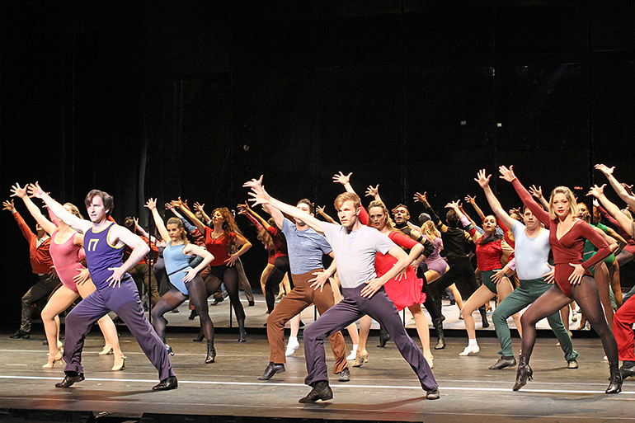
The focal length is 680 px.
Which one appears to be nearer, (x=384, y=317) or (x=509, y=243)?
(x=384, y=317)

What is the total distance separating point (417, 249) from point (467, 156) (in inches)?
159

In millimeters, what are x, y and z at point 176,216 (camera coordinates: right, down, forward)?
(-1987, 70, 9664)

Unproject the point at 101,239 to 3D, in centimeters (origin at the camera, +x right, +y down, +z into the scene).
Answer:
(-181, 24, 574)

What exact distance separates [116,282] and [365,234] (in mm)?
2119

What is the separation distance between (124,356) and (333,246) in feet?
11.1

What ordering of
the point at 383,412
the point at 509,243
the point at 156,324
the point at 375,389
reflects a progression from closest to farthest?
the point at 383,412, the point at 375,389, the point at 156,324, the point at 509,243

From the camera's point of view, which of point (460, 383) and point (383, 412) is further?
point (460, 383)

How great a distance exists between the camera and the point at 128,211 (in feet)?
33.3

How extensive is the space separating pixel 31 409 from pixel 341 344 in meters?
2.67

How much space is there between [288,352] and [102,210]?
300 cm

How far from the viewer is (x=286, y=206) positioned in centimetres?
551

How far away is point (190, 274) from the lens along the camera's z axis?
7.30 m

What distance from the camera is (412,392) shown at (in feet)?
18.9

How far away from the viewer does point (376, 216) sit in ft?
22.4

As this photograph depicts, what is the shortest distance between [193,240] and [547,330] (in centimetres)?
511

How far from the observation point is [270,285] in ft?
32.0

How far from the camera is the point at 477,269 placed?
935 centimetres

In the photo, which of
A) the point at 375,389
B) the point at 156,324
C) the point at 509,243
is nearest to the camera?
the point at 375,389

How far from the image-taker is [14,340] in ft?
30.8

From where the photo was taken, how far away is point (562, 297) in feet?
18.6

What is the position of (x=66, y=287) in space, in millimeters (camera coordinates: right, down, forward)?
(-2585, 781, 7039)

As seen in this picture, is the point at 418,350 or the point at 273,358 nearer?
the point at 418,350
